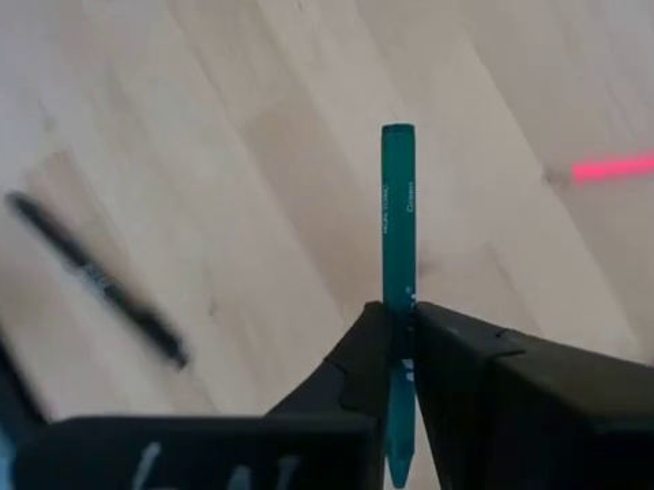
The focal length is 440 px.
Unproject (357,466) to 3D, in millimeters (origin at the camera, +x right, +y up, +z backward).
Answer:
(3, -18, -35)

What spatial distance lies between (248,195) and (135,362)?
4.89 inches

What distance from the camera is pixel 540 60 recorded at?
9.55 inches

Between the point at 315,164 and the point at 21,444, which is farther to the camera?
the point at 21,444

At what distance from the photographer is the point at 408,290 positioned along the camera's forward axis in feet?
0.331

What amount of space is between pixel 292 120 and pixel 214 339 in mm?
138

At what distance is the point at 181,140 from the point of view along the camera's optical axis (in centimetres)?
26.8

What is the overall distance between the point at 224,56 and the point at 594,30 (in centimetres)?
21.4

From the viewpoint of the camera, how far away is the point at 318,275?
0.863ft

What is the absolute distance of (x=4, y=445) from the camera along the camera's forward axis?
28.9cm

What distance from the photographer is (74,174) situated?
10.91 inches

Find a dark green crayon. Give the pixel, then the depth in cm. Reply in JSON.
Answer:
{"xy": [397, 204], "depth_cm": 10.1}

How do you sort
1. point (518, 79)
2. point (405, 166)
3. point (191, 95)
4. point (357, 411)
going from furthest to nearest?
point (191, 95)
point (518, 79)
point (405, 166)
point (357, 411)

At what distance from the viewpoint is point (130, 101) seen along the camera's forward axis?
0.271m

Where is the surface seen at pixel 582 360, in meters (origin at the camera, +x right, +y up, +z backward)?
(0.037, -0.017, -0.061)

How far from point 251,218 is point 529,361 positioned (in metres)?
0.219

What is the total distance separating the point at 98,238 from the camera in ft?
0.910

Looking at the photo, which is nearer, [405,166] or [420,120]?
[405,166]
